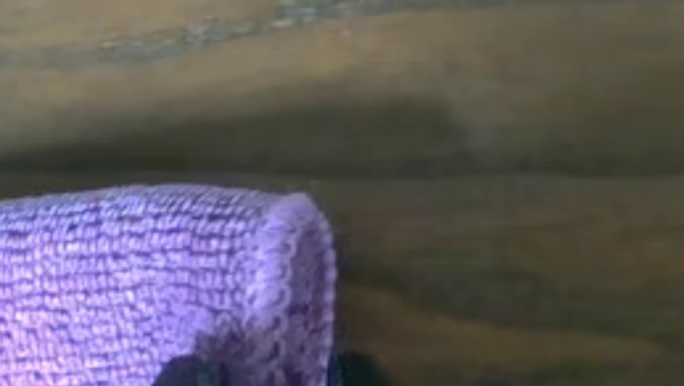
- Estimate, in the real 3D scene, the distance from the spot at [378, 157] to the spot at [38, 130]. Answer in centimetres. Number only.
= 5.9
- Out of the spot at [33, 255] and the spot at [38, 130], which is closer in?
= spot at [33, 255]
- Based on this photo, what's the distance between the spot at [669, 11] and the spot at [33, 255], in centimetres? Number only.
= 9.3
